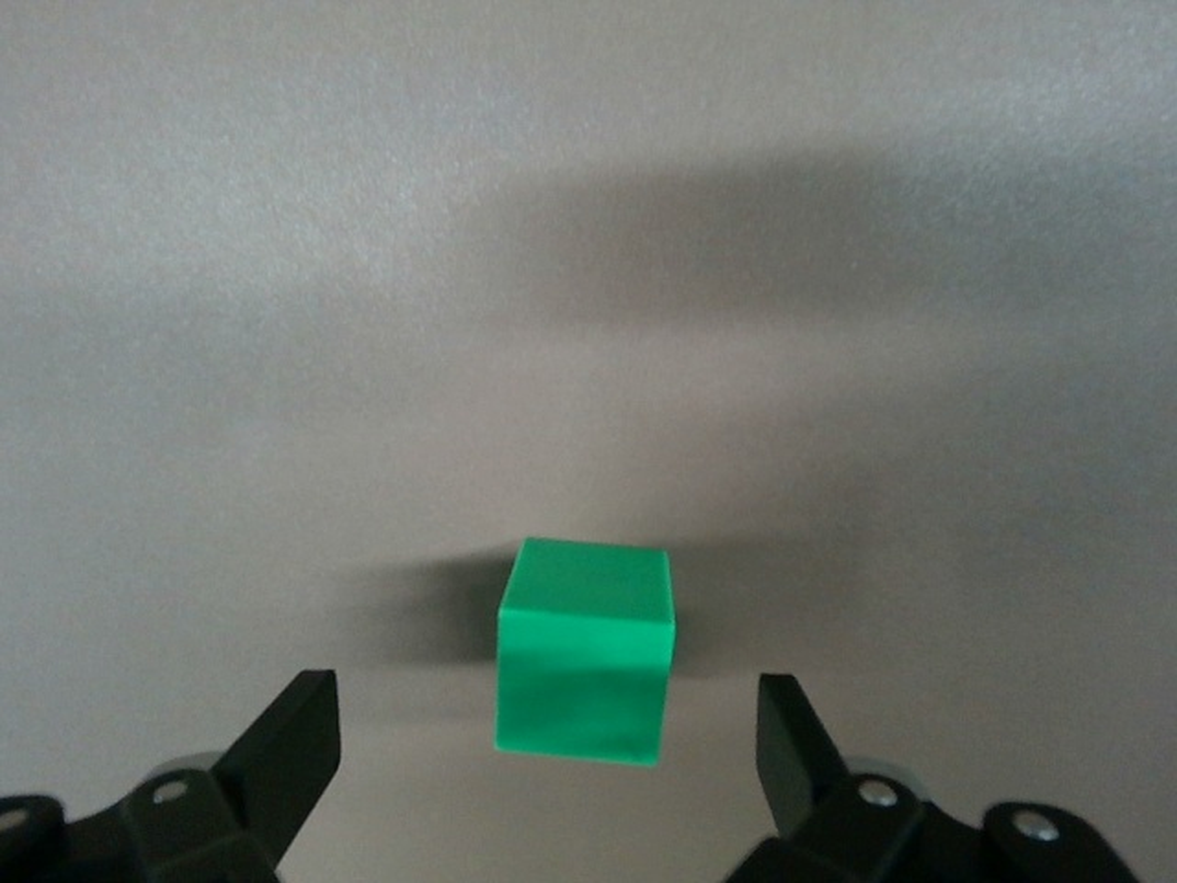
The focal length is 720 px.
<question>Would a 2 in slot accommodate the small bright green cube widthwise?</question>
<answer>Yes.</answer>
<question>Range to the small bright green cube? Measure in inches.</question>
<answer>~5.3 in.</answer>
